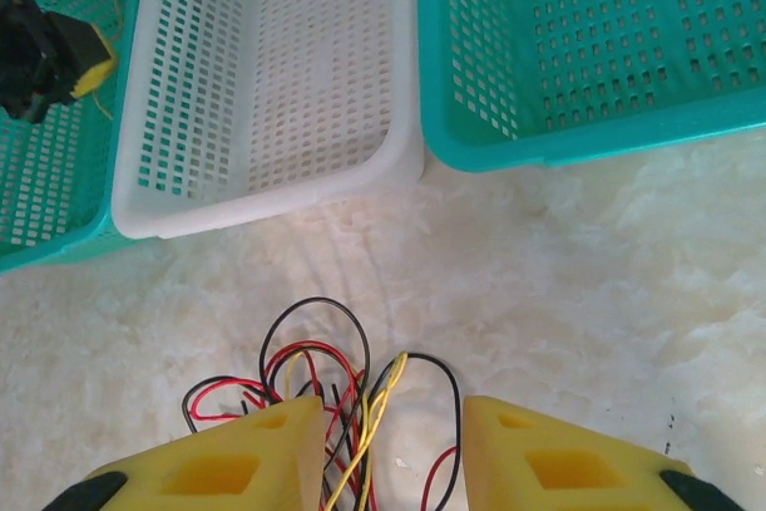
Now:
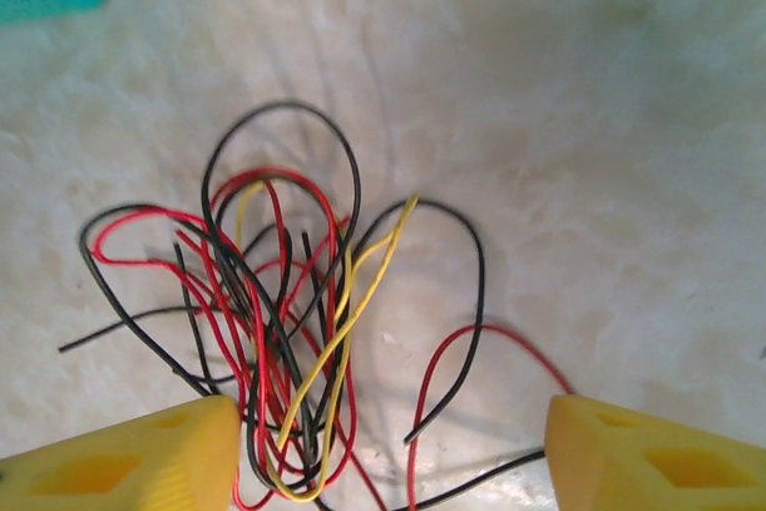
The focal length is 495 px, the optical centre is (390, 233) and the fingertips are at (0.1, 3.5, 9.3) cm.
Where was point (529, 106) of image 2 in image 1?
[479, 279]
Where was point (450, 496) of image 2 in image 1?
out of view
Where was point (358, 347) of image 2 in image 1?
[378, 472]
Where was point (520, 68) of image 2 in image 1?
[470, 254]
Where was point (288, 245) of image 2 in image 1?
[322, 395]
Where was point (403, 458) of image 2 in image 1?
out of view
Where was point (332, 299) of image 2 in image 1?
[356, 434]
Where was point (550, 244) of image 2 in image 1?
[505, 378]
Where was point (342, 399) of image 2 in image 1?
out of view
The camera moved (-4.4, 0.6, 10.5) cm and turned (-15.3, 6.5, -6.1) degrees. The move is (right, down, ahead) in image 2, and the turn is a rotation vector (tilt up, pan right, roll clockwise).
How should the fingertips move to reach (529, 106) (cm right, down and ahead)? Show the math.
Match in image 1: (479, 279)
Lens distortion: small
Corrected for the turn = (479, 279) rotated by (15.3, -6.5, 6.1) degrees = (424, 152)
Disparity in x = 424 - 529 = -105 px
Pixels from centre = 424 - 390 = 34 px
Depth = (focal length * move right - pixels from centre * move ahead) / disparity = (495 * (-4.4) - 34 * 10.5) / (-105) = (-2178 - 357) / (-105) = -2535 / (-105) = 24.1 cm
Right of the camera = (x - centre x) * depth / focal length = (529 - 390) * 24.1 / 495 = 6.8 cm
Down from the camera = (y - centre y) * depth / focal length = (106 - 233) * 24.1 / 495 = -6.2 cm
Offset = (right, down, depth) - fingertips = (6.8, -6.2, 24.1) - (0.1, 3.5, 9.3) = (6.7, -9.7, 14.8) cm
If I closed now, would that point be between the fingertips? no
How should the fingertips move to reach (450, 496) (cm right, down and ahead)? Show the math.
Match in image 1: out of view, so can't triangulate
Depth: about 23.4 cm
Right of the camera = (x - centre x) * depth / focal length = (450 - 390) * 23.4 / 495 = 2.8 cm
Down from the camera = (y - centre y) * depth / focal length = (496 - 233) * 23.4 / 495 = 12.4 cm
Offset = (right, down, depth) - fingertips = (2.8, 12.4, 23.4) - (0.1, 3.5, 9.3) = (2.7, 8.9, 14.1) cm
If I closed now, would that point be between the fingertips? no
